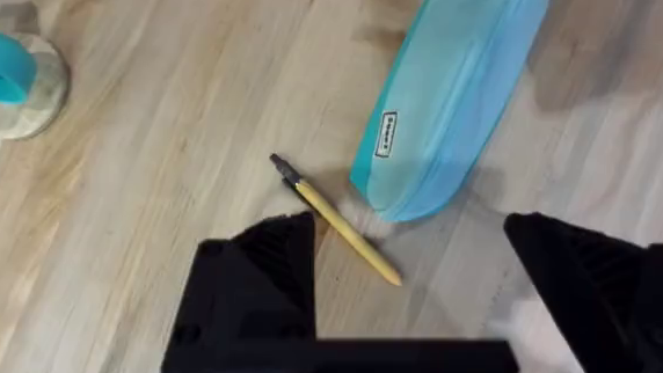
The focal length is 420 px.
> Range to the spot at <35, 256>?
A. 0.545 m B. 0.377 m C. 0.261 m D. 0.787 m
B
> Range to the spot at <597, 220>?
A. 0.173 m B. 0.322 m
B
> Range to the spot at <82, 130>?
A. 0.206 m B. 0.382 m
B
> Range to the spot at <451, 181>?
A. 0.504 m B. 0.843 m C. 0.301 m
C
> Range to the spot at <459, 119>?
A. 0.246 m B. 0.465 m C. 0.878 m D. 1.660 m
A
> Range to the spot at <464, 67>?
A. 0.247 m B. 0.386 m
A
